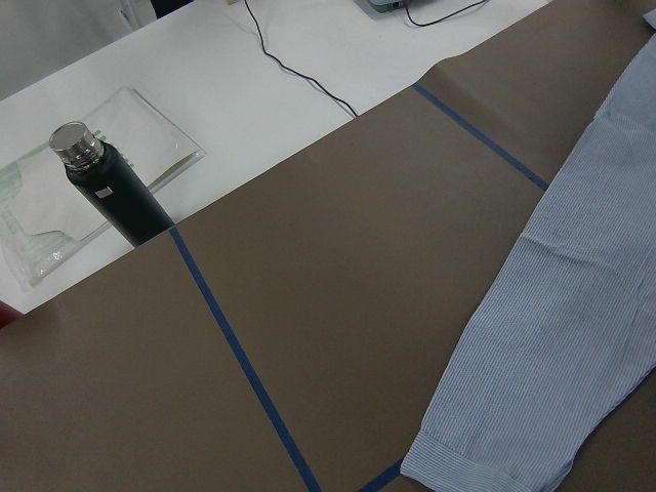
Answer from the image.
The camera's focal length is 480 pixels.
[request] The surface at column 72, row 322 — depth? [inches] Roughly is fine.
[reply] That's 23 in.
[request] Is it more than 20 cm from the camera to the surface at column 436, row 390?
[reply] Yes.
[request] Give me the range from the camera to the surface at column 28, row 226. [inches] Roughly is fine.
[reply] Close to 32 in.
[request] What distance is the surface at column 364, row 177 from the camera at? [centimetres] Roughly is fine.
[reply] 62 cm or so.
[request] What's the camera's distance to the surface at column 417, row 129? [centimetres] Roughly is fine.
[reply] Approximately 65 cm.
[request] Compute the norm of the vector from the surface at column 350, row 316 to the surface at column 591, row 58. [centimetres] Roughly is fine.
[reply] About 50 cm apart.
